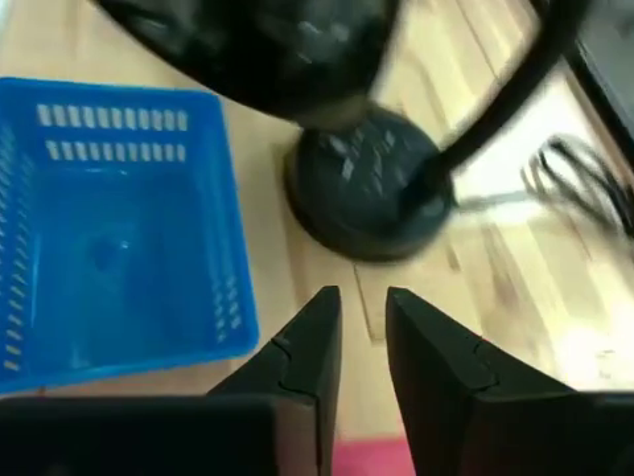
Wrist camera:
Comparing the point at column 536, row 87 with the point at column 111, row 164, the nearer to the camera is the point at column 536, row 87.
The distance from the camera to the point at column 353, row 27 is 14.6cm.
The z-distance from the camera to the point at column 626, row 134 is 46.2cm.
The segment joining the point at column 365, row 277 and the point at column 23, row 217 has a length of 20.0cm.
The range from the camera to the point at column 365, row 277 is 29.1cm.
